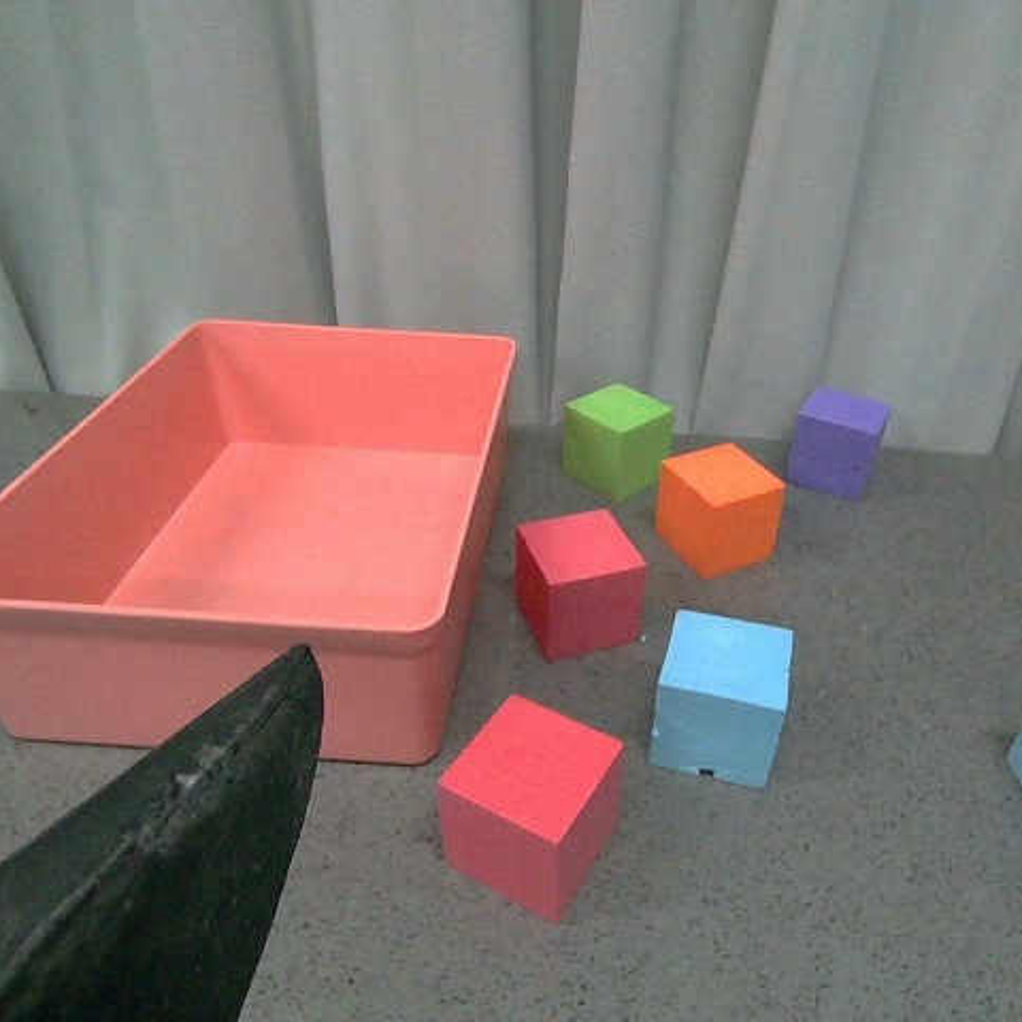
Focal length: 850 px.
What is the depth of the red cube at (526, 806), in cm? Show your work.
Actual size ≈ 8.0 cm
Endpoints: (484, 883), (574, 720)
Apparent size = √((574 − 484)² + (883 − 720)²) = 186 px
Distance from the camera = focal length × actual size ÷ apparent size = 850 × 8.0 ÷ 186 = 36.6 cm
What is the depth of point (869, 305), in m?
0.693
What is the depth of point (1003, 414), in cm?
73.1
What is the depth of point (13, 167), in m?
0.679
